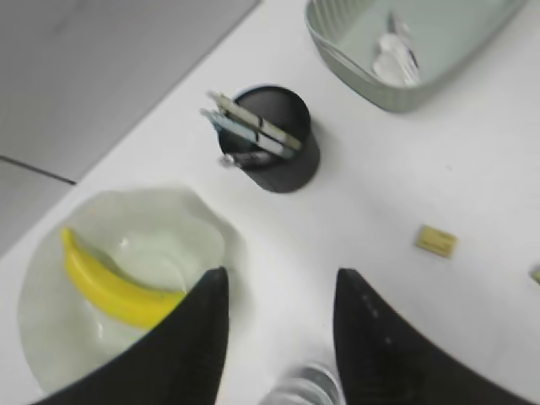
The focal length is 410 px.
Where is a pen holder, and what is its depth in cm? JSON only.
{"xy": [276, 105], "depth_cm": 37.1}
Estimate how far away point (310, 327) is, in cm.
40.8
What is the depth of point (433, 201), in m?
0.411
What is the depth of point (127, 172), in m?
0.483
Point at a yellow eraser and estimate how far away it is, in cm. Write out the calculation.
Location: (440, 242)
Endpoints: (420, 234), (453, 248)
Span in pixels = √((453 - 420)² + (248 - 234)²) = 36 px
Real span ≈ 3.3 cm
Distance from the camera = focal length × real span / span in pixels = 410 × 3.3 / 36 = 37.6 cm
